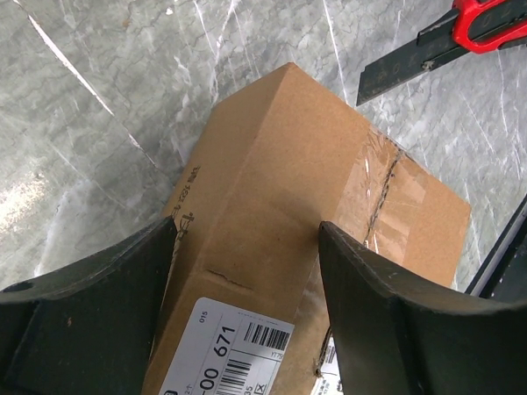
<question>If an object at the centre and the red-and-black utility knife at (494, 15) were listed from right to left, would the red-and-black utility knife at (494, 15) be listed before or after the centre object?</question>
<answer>Before</answer>
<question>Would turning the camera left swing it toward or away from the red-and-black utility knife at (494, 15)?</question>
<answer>Away from</answer>
